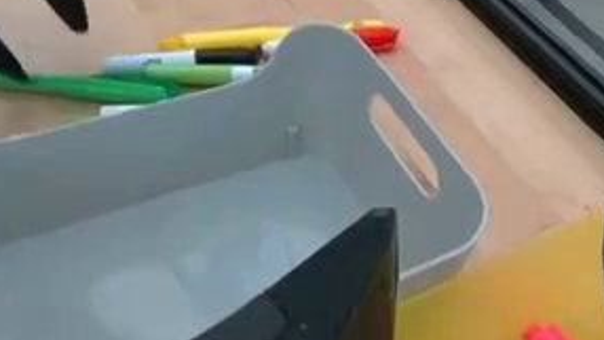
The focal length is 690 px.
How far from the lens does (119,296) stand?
30.4 centimetres

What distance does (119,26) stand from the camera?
17.20 inches

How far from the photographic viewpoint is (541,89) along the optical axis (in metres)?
0.406

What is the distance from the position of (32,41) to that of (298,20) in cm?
15.5

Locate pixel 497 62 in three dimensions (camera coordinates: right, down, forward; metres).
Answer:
(0.126, -0.069, 0.424)

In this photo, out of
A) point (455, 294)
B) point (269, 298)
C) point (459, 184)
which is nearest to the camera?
point (269, 298)

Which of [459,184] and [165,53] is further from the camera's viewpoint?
[165,53]

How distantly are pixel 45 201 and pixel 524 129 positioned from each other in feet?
0.806

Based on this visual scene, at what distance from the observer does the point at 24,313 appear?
0.982 ft

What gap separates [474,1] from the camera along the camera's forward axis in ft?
1.497

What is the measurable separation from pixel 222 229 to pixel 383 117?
0.093 meters

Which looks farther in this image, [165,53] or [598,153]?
[165,53]

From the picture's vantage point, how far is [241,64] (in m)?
0.410

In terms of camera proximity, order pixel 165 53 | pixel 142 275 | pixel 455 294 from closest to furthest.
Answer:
pixel 455 294 → pixel 142 275 → pixel 165 53

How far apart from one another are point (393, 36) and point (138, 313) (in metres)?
0.227

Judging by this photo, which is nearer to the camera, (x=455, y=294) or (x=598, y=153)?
(x=455, y=294)

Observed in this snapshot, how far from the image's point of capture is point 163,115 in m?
0.309

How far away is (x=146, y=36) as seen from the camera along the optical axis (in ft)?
1.409

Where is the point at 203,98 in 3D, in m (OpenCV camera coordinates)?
(-0.041, -0.032, 0.312)

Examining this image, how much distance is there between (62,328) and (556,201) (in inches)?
9.22

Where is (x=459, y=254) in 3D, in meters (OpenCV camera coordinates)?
(0.053, 0.028, 0.225)

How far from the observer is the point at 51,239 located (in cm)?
32.2

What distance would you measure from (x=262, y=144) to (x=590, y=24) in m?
1.861
